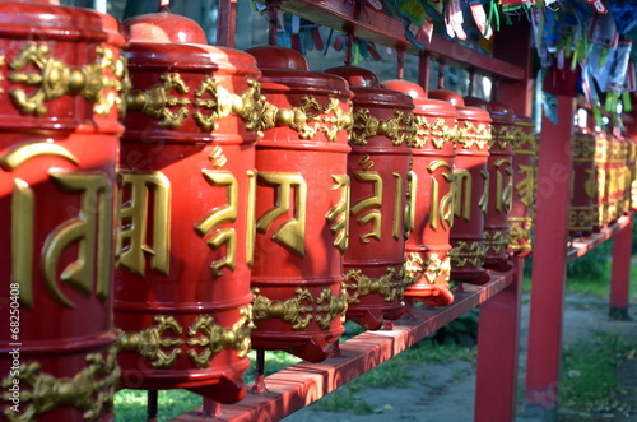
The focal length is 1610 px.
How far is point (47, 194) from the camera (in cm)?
210.4
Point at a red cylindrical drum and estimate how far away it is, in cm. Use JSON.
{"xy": [187, 212], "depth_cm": 249.4}
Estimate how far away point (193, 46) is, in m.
2.48
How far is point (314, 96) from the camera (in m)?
2.90
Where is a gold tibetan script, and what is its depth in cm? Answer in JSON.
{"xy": [221, 214], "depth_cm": 252.0}
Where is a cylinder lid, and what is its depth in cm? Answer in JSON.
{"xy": [163, 28], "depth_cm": 250.1}
